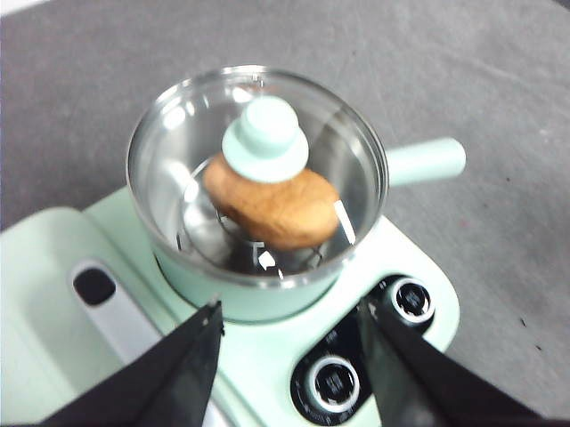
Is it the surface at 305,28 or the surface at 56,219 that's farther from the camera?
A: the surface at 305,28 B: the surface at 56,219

A

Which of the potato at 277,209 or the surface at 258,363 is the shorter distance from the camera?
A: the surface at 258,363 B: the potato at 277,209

B

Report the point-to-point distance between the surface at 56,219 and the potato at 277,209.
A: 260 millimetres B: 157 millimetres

B

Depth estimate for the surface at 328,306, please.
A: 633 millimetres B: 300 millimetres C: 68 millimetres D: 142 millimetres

B

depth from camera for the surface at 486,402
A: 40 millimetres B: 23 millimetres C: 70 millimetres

C

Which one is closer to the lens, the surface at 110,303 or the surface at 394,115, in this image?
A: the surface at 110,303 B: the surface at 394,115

A

